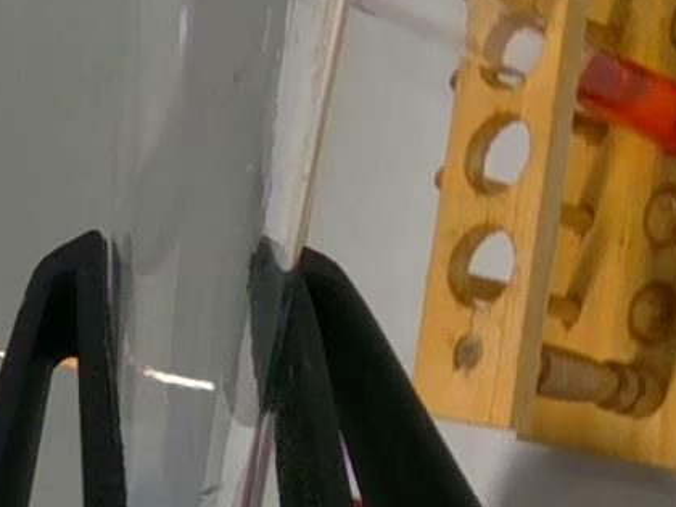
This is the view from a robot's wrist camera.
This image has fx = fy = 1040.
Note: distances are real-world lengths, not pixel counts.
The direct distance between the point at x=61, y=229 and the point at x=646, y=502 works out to 25 cm.
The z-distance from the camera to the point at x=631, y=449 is 33 cm.
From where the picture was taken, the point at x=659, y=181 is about 34 cm away.
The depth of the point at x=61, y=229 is 44 cm.
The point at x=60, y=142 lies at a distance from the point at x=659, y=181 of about 23 cm.
